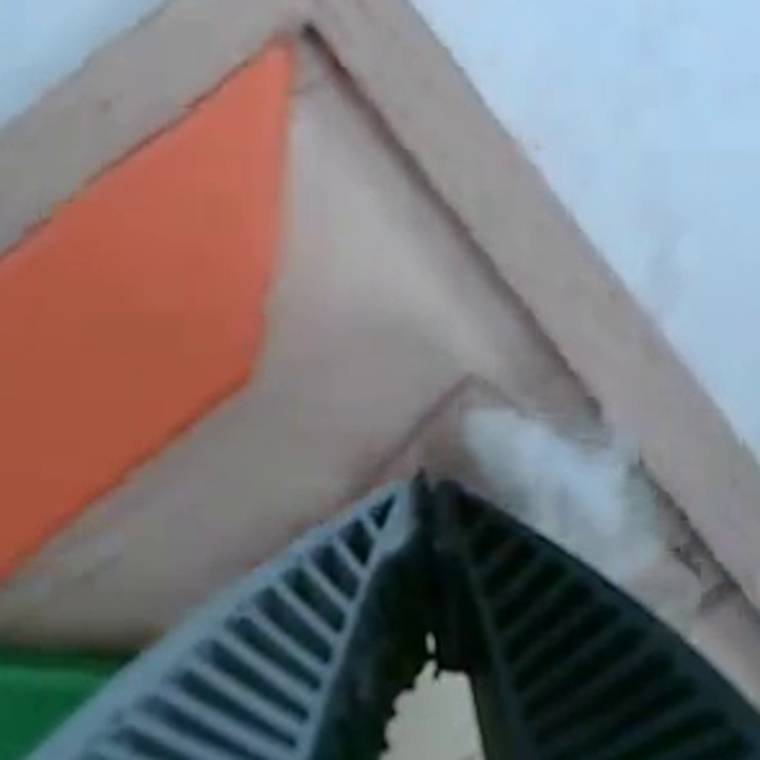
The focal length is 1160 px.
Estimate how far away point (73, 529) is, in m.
0.13
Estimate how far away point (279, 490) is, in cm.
12.6
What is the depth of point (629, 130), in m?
0.12
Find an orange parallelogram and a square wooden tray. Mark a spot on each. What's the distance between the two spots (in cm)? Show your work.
Orange parallelogram: pixel (94, 341), depth ≈ 12.0 cm
Square wooden tray: pixel (521, 248), depth ≈ 12.4 cm
Gap in the image plane ≈ 4.5 cm
Depth gap = 12.4 − 12.0 = 0.4 cm
Straight-line distance = √(gap in the image plane² + depth gap²) = √(4.5² + 0.4²) = 4.5 cm
